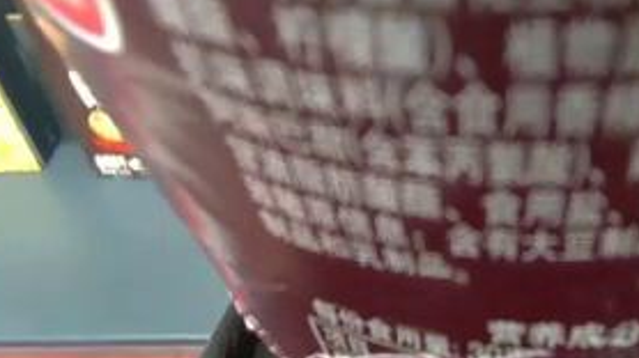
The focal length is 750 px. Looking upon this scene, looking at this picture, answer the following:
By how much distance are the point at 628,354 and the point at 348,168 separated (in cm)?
2.3

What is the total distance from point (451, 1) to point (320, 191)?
0.045ft

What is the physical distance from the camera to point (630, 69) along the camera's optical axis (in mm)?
31

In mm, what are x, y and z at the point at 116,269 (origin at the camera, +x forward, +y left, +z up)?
(371, 91, -42)

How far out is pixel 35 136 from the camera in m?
0.414

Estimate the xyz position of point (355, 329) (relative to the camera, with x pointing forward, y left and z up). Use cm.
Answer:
(5.1, -0.3, -1.0)

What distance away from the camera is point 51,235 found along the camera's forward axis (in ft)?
1.281

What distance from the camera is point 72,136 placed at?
440 mm

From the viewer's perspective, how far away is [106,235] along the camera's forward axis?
386 mm

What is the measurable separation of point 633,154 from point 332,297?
0.022 m

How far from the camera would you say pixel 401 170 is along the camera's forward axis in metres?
0.038

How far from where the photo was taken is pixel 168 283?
1.182 ft

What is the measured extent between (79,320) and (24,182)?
10.1 cm

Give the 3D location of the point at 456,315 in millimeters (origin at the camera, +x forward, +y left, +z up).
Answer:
(45, -8, -8)

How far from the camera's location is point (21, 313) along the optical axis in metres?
0.359

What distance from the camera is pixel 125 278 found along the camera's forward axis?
0.366m
